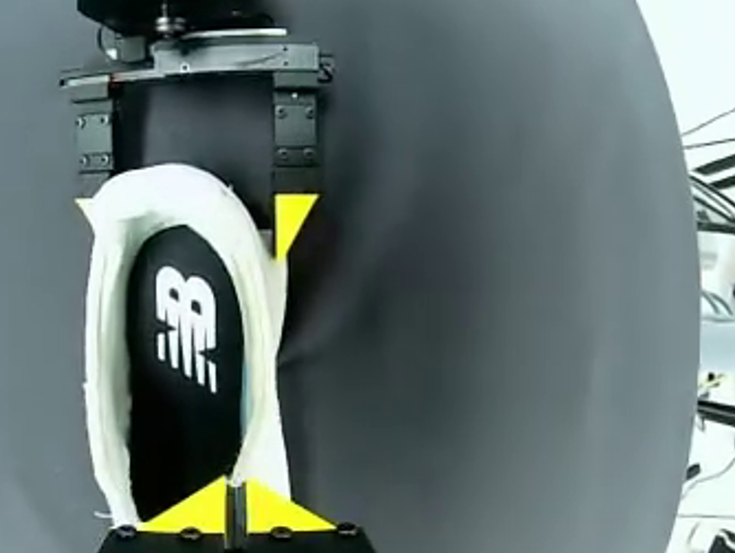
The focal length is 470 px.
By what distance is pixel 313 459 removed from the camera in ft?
0.819

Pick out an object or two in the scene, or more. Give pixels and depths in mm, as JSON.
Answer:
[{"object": "black insole", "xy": [185, 329], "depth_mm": 207}]

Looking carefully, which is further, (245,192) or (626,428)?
(626,428)

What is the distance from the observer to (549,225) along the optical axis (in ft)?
0.960

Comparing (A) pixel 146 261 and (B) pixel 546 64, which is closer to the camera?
(A) pixel 146 261

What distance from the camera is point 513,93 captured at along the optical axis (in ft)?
0.974

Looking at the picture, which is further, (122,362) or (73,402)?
(73,402)

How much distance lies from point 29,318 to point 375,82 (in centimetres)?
25.7

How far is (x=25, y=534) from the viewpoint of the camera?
0.205m

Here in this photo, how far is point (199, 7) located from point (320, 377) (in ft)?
0.640

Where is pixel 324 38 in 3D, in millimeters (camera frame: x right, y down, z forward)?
(-19, -152, 271)

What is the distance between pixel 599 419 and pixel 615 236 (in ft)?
0.413

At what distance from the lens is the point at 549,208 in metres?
0.294

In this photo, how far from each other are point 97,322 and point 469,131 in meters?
0.241

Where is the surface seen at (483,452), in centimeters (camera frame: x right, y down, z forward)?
(7.7, 10.6, 27.2)

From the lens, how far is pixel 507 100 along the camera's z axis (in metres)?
0.295

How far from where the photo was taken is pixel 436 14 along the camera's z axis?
11.48 inches

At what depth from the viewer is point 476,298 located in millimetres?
277
